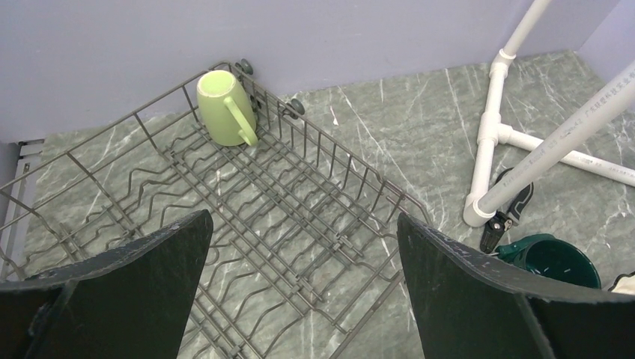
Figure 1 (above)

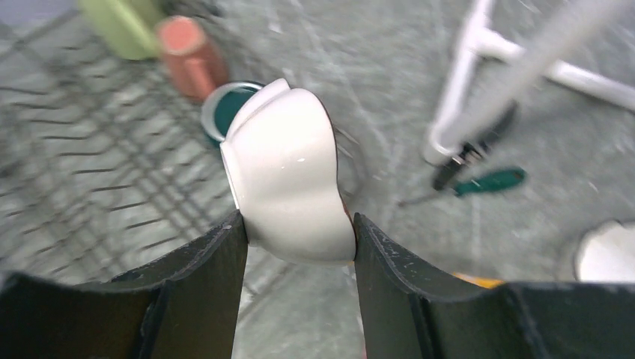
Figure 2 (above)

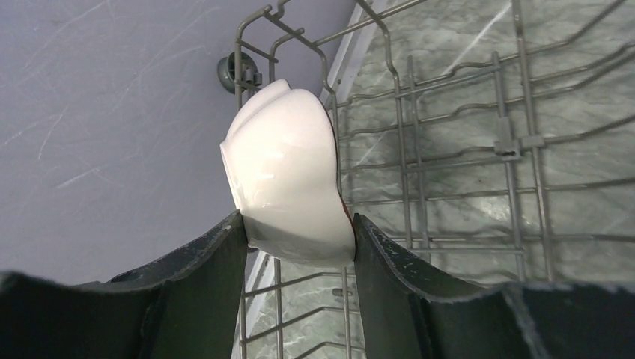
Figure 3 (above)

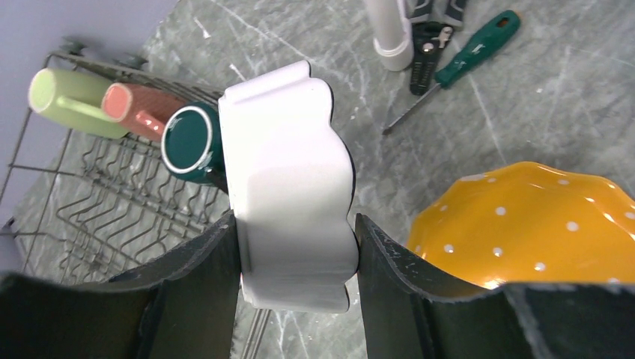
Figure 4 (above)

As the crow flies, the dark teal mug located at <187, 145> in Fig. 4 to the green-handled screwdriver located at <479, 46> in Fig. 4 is 29.6 cm.
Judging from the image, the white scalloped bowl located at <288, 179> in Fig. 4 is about 10.9 cm long.
